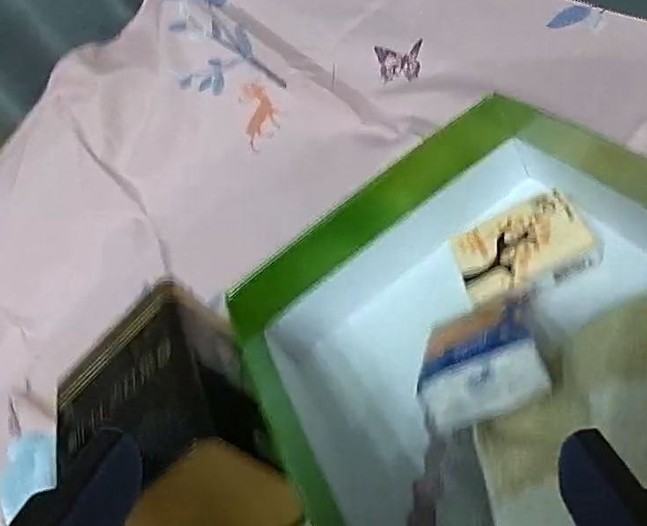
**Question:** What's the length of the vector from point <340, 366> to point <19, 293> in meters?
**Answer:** 0.512m

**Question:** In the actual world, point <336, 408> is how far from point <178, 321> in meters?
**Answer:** 0.099m

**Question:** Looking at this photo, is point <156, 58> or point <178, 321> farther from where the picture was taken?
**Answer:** point <156, 58>

